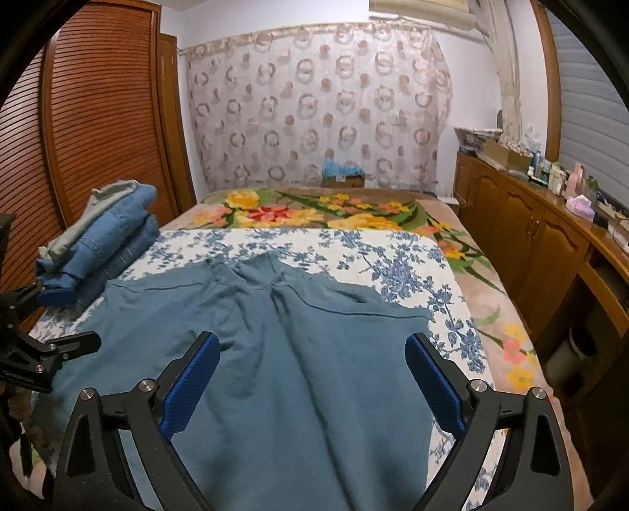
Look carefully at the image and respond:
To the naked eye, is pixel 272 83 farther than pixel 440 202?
Yes

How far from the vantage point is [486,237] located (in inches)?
58.75

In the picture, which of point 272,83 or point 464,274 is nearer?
point 464,274

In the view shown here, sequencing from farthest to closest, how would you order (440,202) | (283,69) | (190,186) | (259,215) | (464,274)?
(190,186) → (283,69) → (440,202) → (259,215) → (464,274)

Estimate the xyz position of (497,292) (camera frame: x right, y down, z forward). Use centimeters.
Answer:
(55.8, 6.4, 58.0)

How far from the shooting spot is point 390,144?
1.874 meters

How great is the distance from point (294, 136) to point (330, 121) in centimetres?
34.3

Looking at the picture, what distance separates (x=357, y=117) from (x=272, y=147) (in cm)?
81.1

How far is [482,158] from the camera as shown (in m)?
1.479

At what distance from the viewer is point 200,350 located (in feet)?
0.322

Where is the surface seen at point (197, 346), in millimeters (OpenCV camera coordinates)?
(-50, 34, 99)

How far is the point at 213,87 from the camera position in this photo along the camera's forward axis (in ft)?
5.636

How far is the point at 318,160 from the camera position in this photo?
204.8 centimetres

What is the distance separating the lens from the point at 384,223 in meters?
0.989

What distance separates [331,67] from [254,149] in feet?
3.445

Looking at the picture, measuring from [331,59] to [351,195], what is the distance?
1.401 metres

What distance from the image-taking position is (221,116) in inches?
73.98

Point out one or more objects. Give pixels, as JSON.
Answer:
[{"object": "bed", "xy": [354, 244]}]
